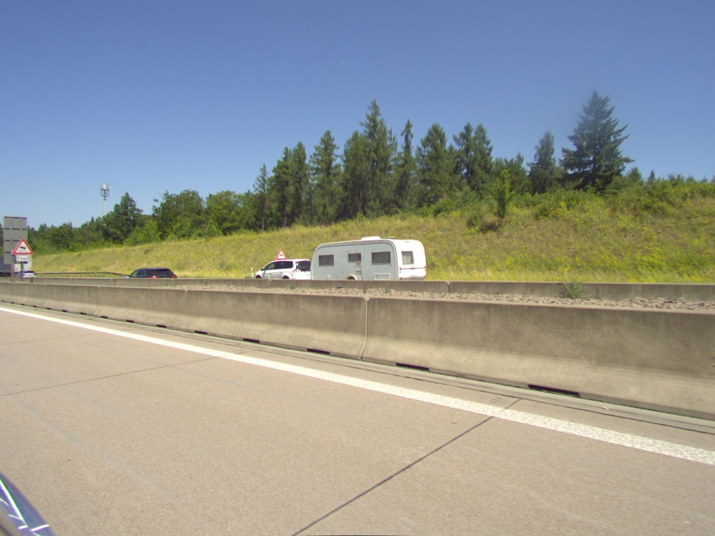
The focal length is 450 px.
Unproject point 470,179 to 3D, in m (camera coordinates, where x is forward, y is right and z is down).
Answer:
(79.53, 20.26, -15.41)

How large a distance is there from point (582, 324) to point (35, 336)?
1176 cm

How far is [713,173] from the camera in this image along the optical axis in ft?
100

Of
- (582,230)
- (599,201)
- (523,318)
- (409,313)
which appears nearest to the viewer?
(523,318)

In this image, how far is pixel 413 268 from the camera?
2095cm

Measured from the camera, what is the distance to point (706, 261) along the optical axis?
899 inches

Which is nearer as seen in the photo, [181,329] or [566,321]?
[566,321]

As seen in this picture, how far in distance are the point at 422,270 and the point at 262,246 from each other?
35510 millimetres

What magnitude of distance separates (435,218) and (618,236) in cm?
1747

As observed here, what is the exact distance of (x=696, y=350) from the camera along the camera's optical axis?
4.46 metres

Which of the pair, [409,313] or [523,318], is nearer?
[523,318]

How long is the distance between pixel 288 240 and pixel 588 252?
108 feet

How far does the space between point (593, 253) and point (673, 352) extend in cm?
2473

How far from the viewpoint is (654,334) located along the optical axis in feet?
15.4

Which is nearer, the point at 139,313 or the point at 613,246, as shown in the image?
the point at 139,313

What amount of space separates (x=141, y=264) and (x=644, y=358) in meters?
74.8

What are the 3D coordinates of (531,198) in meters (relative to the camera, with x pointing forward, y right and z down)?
(37.16, 14.52, -5.68)

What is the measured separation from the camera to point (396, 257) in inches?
850

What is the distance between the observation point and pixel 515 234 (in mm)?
32682

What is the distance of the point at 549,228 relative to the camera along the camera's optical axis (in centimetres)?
3152

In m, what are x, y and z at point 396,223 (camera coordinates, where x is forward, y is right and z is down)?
(42.77, 3.76, -4.19)

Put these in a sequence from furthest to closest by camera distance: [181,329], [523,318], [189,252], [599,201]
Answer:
[189,252] → [599,201] → [181,329] → [523,318]

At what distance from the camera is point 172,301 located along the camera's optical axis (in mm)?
11637
